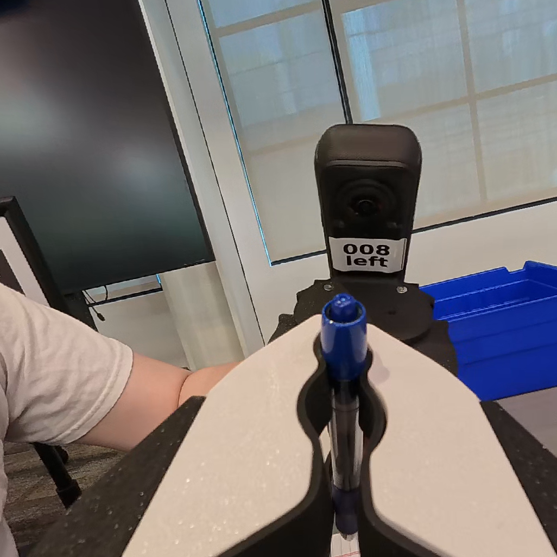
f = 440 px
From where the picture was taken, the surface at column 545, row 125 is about 273.1cm away.
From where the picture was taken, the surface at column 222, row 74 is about 307.1cm away.
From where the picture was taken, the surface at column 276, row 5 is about 297.2cm away.
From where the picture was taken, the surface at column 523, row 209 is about 272.2cm away.
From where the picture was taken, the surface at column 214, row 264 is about 294.1cm away.
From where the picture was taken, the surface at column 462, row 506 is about 6.2cm away.
